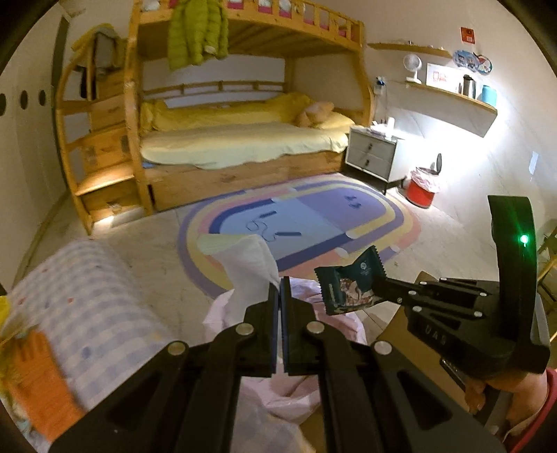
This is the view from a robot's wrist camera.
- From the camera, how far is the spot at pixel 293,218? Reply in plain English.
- From where the picture was taken, the spot at pixel 293,218 is about 45.0 inches away.
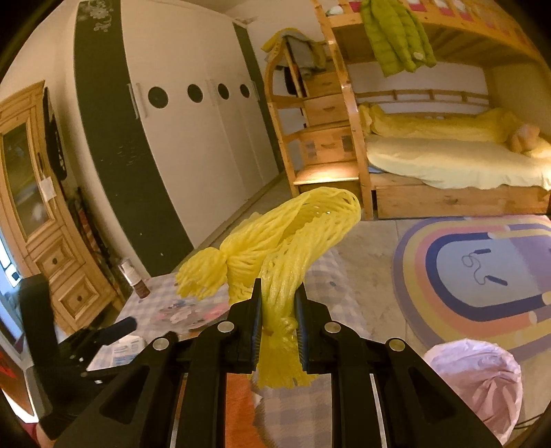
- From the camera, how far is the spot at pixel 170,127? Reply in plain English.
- From where the picture was taken, the spot at pixel 170,127 is about 44.5 inches away.
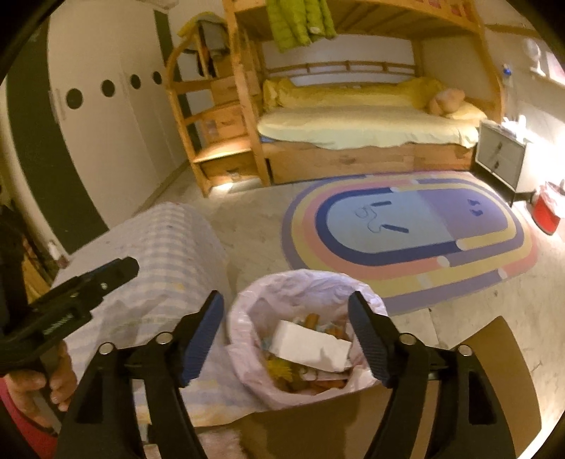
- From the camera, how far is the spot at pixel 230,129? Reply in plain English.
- From where the picture was taken, the spot at pixel 230,129 is about 56.7 inches away.
